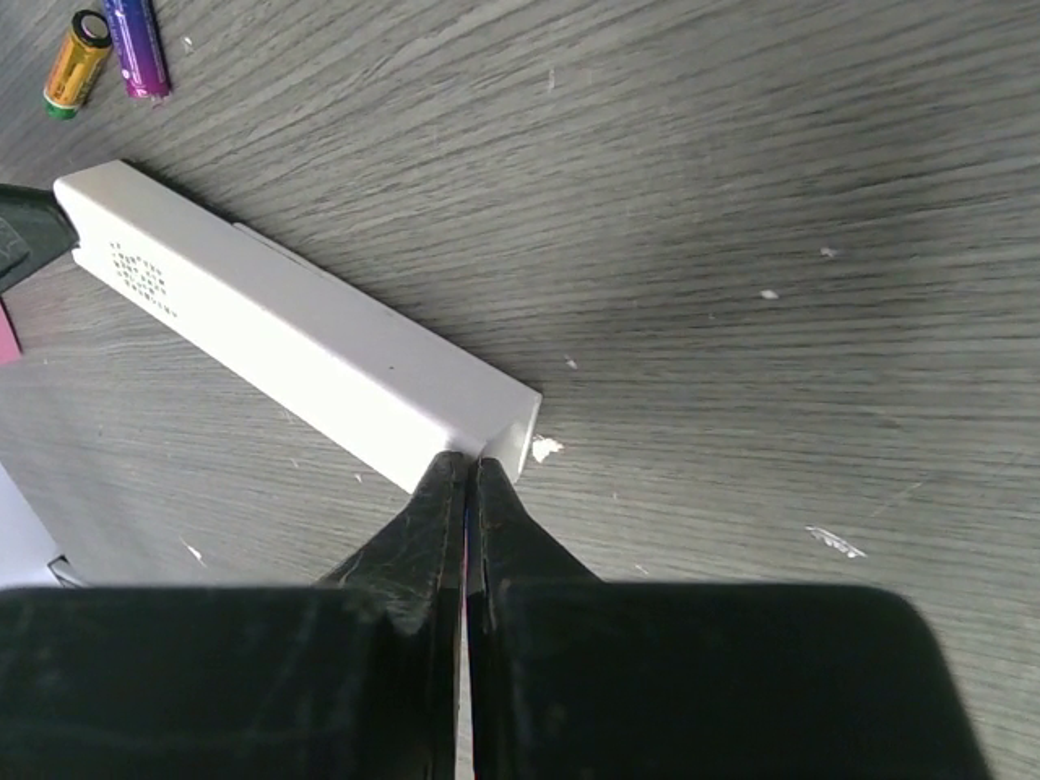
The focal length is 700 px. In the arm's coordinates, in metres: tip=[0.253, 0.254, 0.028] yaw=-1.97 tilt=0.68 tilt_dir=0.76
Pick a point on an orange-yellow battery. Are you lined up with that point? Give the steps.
Orange-yellow battery: pixel (83, 56)
Spot straight below the gripper: (517, 427)
Error right in the image ≈ -0.137 m
Error up in the image ≈ 0.065 m
Image right, in the arm's axes = (cos(yaw), sin(yaw)) = (cos(-1.97), sin(-1.97)) = (-0.389, -0.921)
Image up, in the arm's axes = (-sin(yaw), cos(yaw)) = (0.921, -0.389)
Move = error right × image right + error up × image up = -0.137 × (-0.389, -0.921) + 0.065 × (0.921, -0.389) = (0.113, 0.101) m
Goal = tip + move = (0.253, 0.254) + (0.113, 0.101) = (0.366, 0.355) m
Length of the move = √(0.113² + 0.101²) = 0.152 m
Lined up (within 0.02 m)? 0.152 ≥ 0.02, so no
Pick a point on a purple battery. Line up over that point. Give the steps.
Purple battery: pixel (140, 56)
Spot straight below the gripper: (517, 427)
Error right in the image ≈ -0.112 m
Error up in the image ≈ 0.068 m
Image right, in the arm's axes = (cos(yaw), sin(yaw)) = (cos(-1.97), sin(-1.97)) = (-0.389, -0.921)
Image up, in the arm's axes = (-sin(yaw), cos(yaw)) = (0.921, -0.389)
Move = error right × image right + error up × image up = -0.112 × (-0.389, -0.921) + 0.068 × (0.921, -0.389) = (0.106, 0.077) m
Goal = tip + move = (0.253, 0.254) + (0.106, 0.077) = (0.359, 0.331) m
Length of the move = √(0.106² + 0.077²) = 0.131 m
Lined up before the move (within 0.02 m)? 0.131 ≥ 0.02, so no
